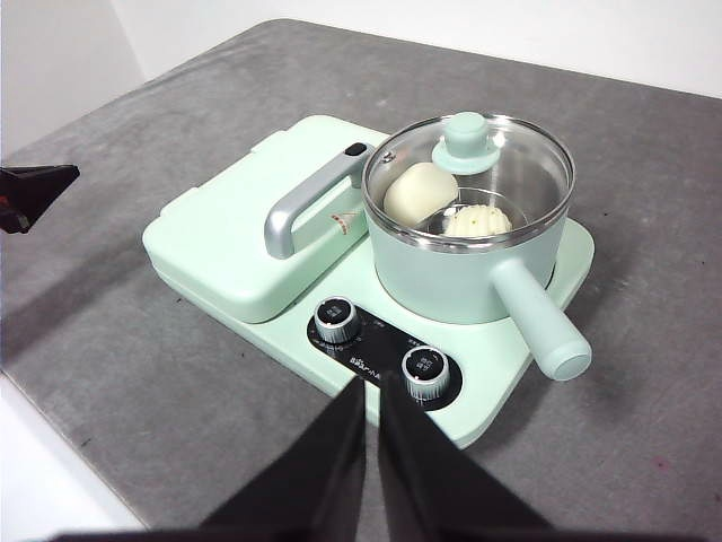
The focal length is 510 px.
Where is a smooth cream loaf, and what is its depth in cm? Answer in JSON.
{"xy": [420, 191], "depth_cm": 41.5}
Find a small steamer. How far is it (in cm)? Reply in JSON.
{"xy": [468, 242], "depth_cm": 33.8}
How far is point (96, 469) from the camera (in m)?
0.410
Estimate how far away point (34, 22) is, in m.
1.257
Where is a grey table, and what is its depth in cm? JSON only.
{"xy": [700, 283], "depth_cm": 46.5}
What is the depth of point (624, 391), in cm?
40.3
